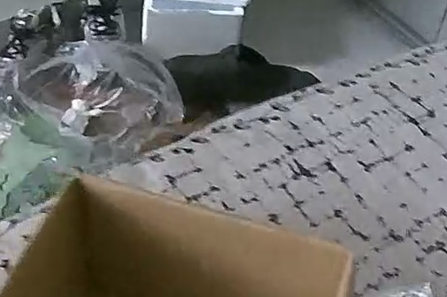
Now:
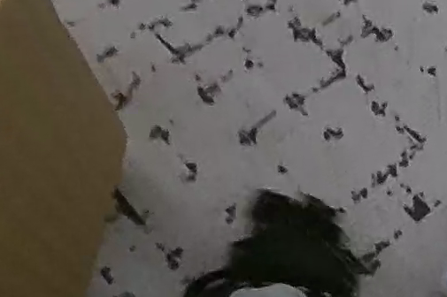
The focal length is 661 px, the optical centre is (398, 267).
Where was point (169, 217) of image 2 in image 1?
out of view
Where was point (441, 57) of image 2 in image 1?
out of view
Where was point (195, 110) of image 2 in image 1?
out of view
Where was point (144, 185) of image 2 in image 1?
out of view
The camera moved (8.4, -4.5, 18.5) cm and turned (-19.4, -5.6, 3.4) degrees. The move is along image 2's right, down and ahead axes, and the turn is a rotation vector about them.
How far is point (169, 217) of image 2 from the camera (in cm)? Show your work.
In image 1: out of view, so can't triangulate
Depth by eye: about 19.7 cm
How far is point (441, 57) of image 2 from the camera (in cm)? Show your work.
In image 1: out of view, so can't triangulate
Depth by eye: about 22.6 cm
